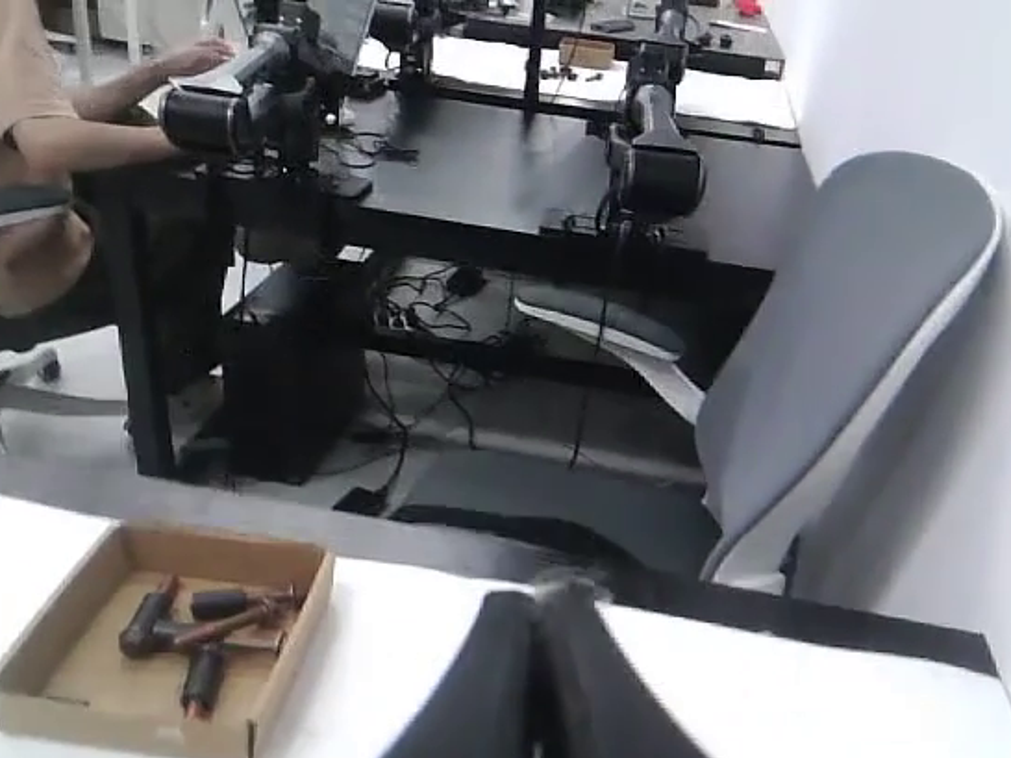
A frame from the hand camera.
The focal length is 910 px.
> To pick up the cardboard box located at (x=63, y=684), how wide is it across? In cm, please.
15.8 centimetres.
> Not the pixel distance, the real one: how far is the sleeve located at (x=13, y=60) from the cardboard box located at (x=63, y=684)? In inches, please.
42.8 inches.
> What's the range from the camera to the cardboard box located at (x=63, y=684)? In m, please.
0.557 metres.
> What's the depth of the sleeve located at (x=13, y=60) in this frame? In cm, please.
129.5 centimetres.
